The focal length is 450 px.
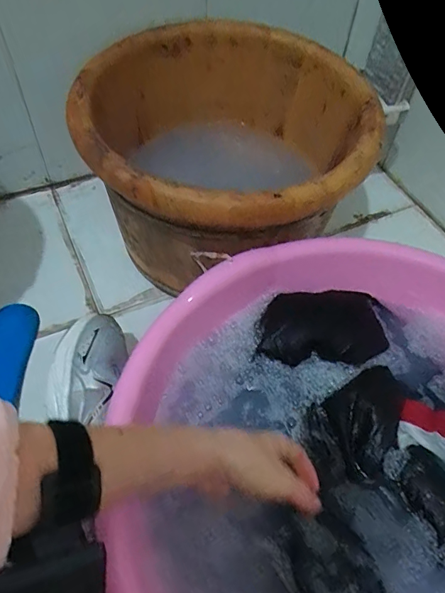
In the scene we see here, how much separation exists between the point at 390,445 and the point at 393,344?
12.4 centimetres

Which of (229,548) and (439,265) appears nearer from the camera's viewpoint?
(229,548)

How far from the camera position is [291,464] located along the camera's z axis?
0.363m

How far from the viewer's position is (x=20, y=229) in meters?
0.790

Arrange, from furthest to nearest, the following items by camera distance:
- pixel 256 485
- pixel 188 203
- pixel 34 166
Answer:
pixel 34 166 → pixel 188 203 → pixel 256 485

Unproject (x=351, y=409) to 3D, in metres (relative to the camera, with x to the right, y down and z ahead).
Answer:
(0.127, 0.112, 0.446)

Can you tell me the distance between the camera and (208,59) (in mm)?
752

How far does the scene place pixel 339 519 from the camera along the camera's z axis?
1.325 ft

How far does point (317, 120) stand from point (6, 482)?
2.065 feet

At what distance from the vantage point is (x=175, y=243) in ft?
1.849

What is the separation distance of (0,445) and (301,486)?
0.229 meters

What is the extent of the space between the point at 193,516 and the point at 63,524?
5.83 inches

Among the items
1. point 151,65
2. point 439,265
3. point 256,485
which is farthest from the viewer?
point 151,65

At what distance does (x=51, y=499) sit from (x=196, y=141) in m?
0.711

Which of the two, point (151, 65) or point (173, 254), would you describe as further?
point (151, 65)

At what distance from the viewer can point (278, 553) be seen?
15.03 inches

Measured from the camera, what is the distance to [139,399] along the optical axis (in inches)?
16.92

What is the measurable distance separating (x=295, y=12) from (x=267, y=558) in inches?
38.78

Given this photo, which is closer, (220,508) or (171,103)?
(220,508)

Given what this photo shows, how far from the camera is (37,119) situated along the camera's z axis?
2.744 ft

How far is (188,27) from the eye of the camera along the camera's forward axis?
0.678 metres

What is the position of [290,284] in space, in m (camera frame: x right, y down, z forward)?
(0.078, -0.014, 0.519)

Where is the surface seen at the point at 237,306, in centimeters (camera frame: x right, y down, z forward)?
(1.7, 1.2, 50.6)
